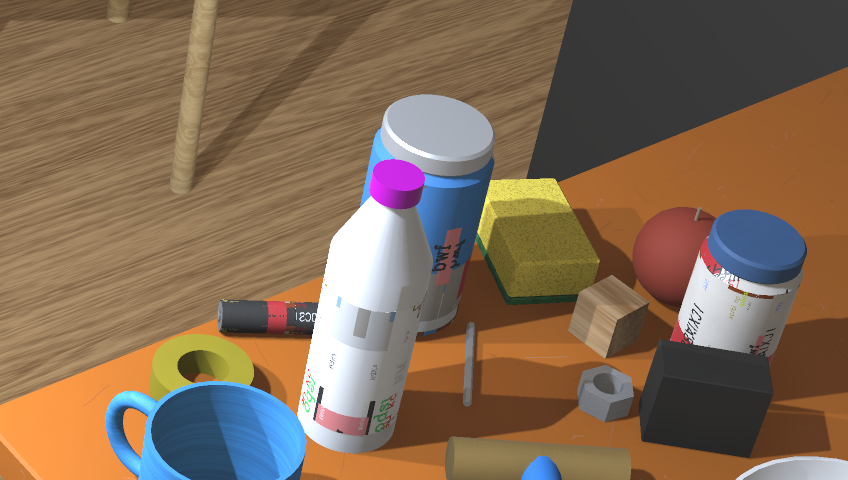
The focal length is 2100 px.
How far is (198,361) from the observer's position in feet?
4.27

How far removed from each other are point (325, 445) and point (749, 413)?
0.27 metres

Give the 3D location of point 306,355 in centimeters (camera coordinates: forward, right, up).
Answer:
(133.8, -7.5, -7.4)

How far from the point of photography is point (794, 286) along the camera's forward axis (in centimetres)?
132.8

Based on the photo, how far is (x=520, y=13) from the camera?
302.6 cm

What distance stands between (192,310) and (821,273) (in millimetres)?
1017

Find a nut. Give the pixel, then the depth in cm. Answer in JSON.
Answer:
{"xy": [605, 393], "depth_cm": 133.6}

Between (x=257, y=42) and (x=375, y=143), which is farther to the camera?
(x=257, y=42)

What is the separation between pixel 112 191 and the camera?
251.6 cm

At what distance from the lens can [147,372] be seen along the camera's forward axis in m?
1.30

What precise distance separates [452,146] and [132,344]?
3.544 feet

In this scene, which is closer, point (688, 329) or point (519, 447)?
point (519, 447)

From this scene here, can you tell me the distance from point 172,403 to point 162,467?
2.24 inches

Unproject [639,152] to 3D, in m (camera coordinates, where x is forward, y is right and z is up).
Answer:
(1.596, 0.164, 0.067)

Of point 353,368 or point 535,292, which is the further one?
point 535,292

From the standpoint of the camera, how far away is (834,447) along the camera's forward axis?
1.36m

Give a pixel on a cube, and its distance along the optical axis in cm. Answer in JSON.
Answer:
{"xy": [608, 316], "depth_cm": 137.6}

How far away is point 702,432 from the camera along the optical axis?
52.16 inches

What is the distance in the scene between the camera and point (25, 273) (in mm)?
2366
